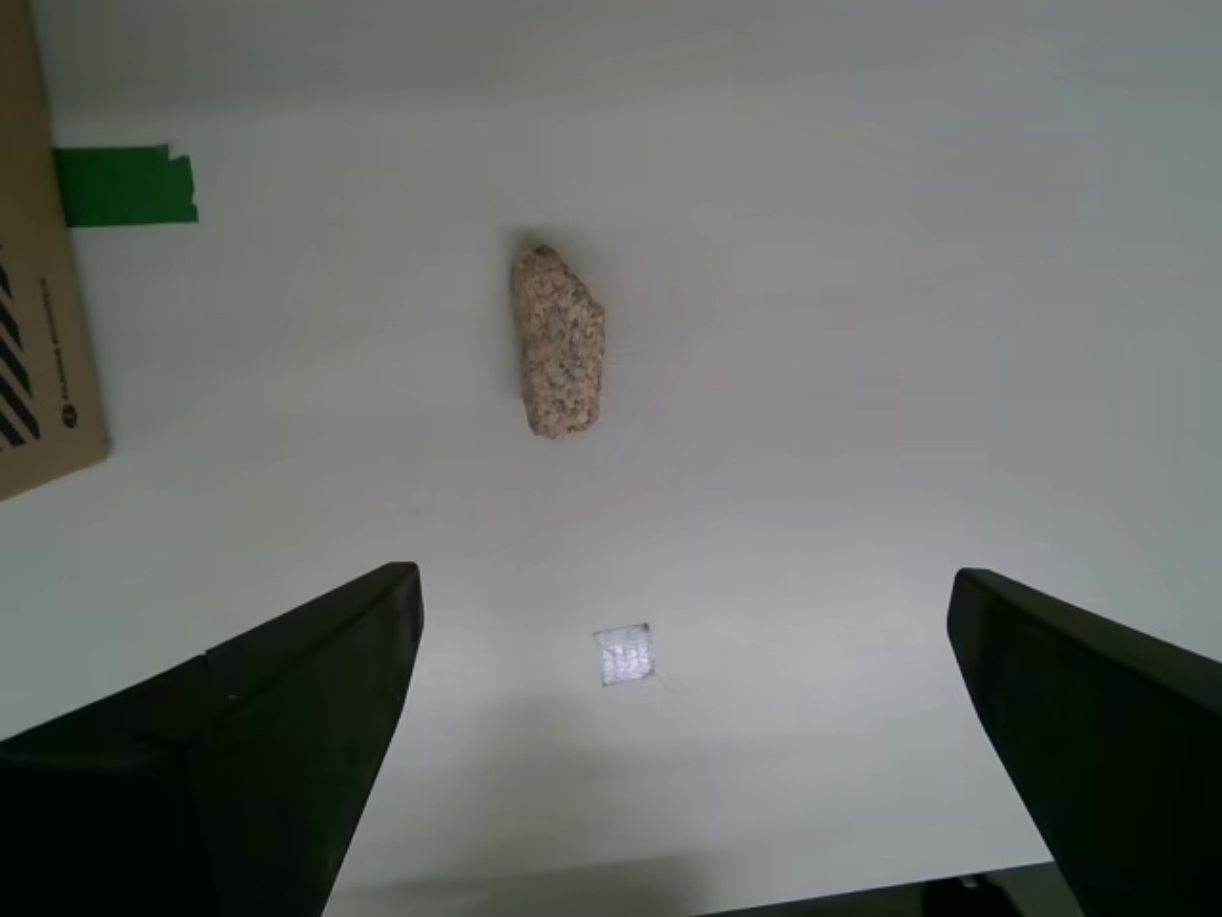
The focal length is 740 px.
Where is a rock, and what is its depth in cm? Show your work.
Pixel: (558, 316)
Opposite edges: (553, 250), (570, 432)
Apparent size = √((570 − 553)² + (432 − 250)²) = 183 px
Real size ≈ 6.8 cm
Distance from the camera = focal length × real size / apparent size = 740 × 6.8 / 183 = 27.5 cm
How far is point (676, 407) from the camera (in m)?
0.30
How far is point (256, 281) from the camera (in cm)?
26.8
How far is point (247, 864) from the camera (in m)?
0.07
